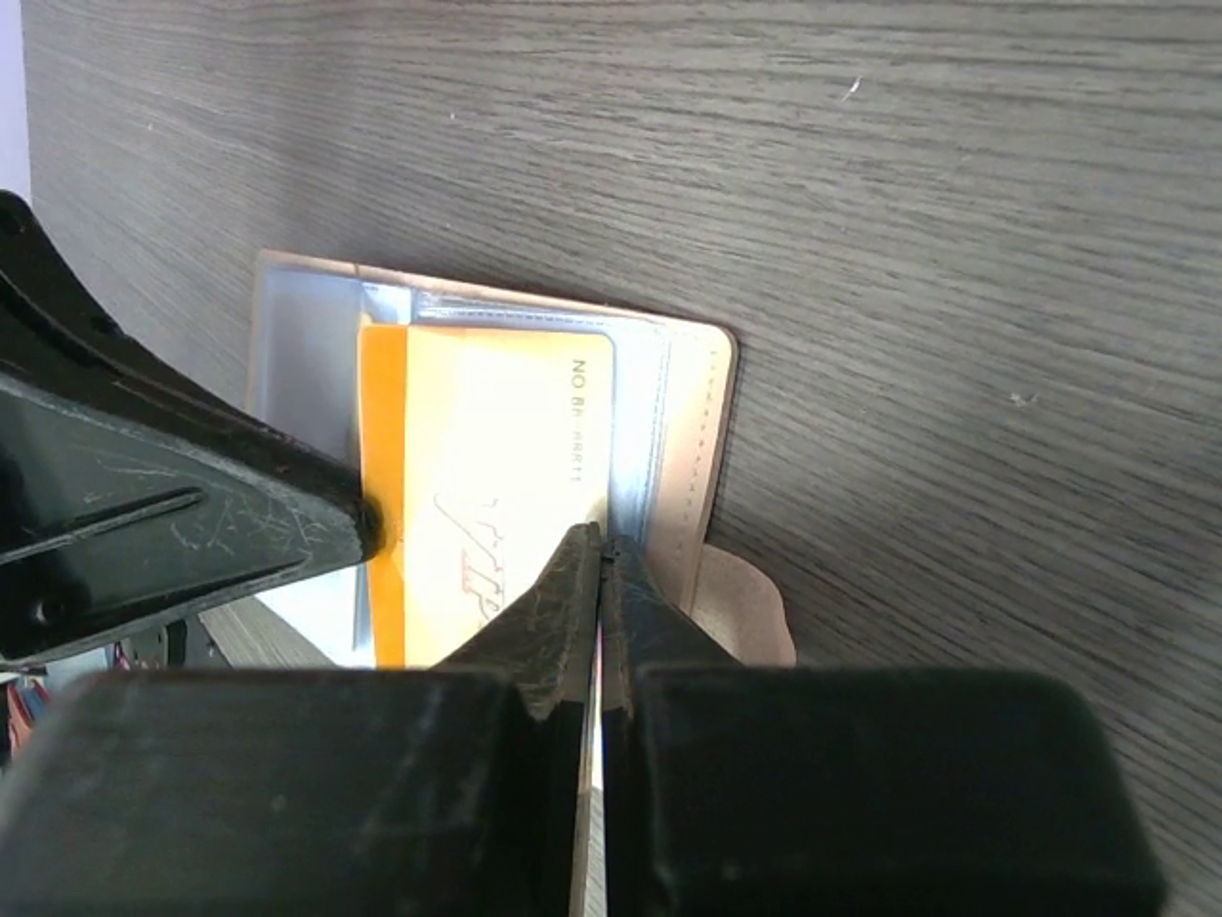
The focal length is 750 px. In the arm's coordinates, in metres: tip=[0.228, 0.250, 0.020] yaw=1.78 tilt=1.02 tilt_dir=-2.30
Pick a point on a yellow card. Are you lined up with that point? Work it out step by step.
Yellow card: pixel (506, 440)
Going straight down, the gripper lands at: (630, 541)
Gap right in the picture: about -0.020 m
Gap up in the picture: about 0.020 m
Picture right, in the arm's axes = (cos(yaw), sin(yaw)) = (cos(1.78), sin(1.78)) = (-0.208, 0.978)
Picture up, in the arm's axes = (-sin(yaw), cos(yaw)) = (-0.978, -0.208)
Move = gap right * picture right + gap up * picture up = -0.020 * (-0.208, 0.978) + 0.020 * (-0.978, -0.208) = (-0.015, -0.024) m
New position = tip + move = (0.228, 0.250) + (-0.015, -0.024) = (0.213, 0.226) m
Distance to move = sqrt((-0.015)^2 + (-0.024)^2) = 0.028 m
Lined up (within 0.02 m)? 0.028 >= 0.02, so no
